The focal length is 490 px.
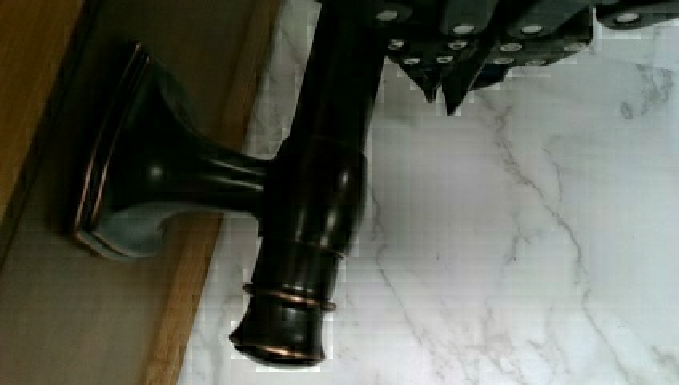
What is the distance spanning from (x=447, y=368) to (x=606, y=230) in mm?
86

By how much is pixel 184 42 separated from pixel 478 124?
12.6 centimetres

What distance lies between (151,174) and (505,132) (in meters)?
0.151

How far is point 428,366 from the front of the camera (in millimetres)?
188

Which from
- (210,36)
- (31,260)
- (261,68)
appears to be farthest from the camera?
(261,68)

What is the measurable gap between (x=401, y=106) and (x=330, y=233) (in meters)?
0.113

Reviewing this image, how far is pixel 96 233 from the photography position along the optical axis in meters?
0.104

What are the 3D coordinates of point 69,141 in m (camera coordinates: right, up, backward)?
(-0.055, 0.009, -0.098)

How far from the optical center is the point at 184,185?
0.116 m

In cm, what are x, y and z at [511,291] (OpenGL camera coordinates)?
(6.5, -4.1, -19.6)

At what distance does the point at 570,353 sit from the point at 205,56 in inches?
6.73

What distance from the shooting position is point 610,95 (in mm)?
216

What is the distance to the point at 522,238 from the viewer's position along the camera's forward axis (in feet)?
0.659

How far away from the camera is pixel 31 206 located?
9.2 centimetres

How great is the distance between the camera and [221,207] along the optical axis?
4.76 inches

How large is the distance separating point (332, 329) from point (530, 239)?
3.45 inches

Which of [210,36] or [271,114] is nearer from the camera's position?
[210,36]

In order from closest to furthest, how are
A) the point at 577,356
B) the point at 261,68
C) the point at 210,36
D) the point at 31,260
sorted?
the point at 31,260
the point at 210,36
the point at 577,356
the point at 261,68

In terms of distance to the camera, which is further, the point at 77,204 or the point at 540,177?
the point at 540,177

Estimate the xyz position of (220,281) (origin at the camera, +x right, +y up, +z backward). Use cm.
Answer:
(-5.0, -3.7, -19.4)

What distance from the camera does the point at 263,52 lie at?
211mm

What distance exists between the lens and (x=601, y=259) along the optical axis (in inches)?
7.86

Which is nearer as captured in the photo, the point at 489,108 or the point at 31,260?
the point at 31,260
